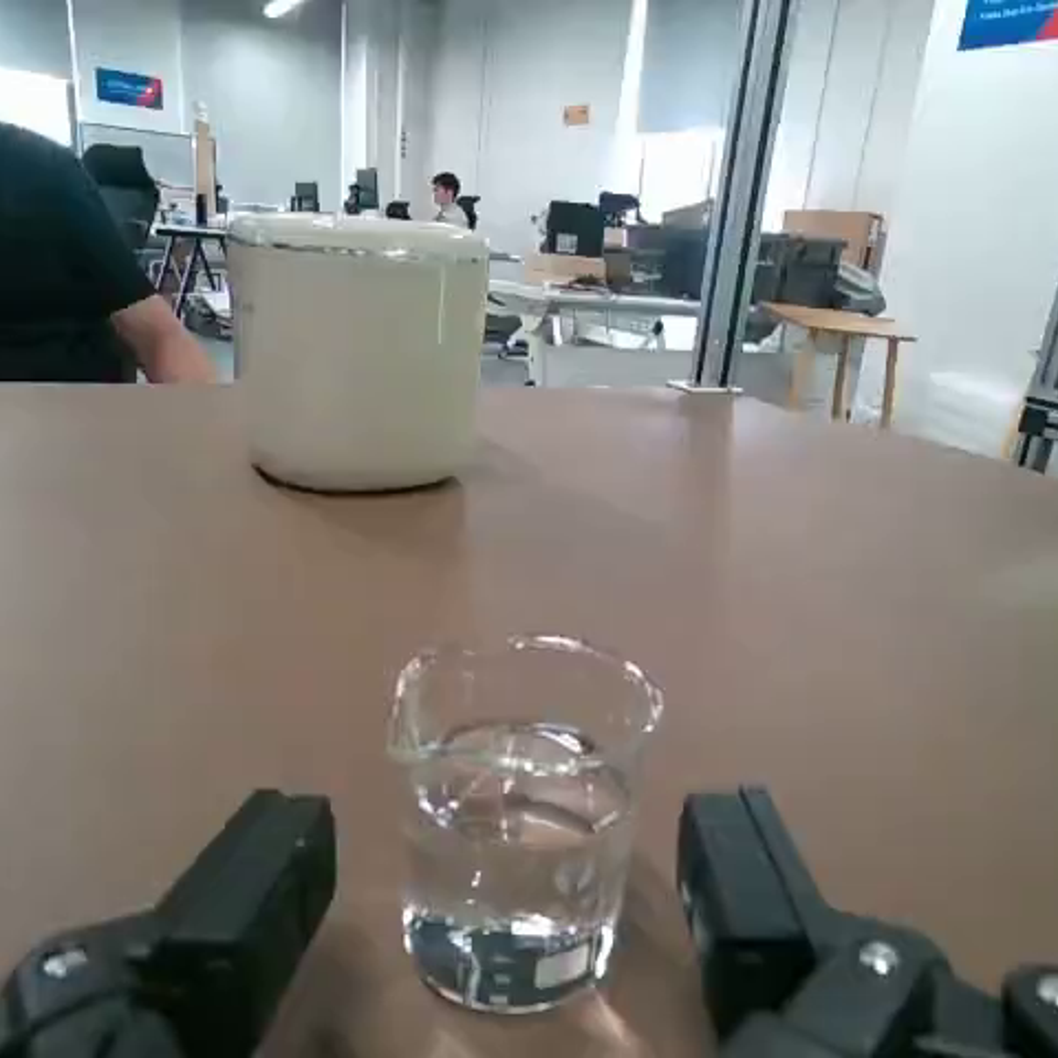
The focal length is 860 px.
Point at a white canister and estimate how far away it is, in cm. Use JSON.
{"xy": [355, 309], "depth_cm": 41.4}
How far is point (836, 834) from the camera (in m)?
0.223
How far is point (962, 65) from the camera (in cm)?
358.5
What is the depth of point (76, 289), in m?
1.068
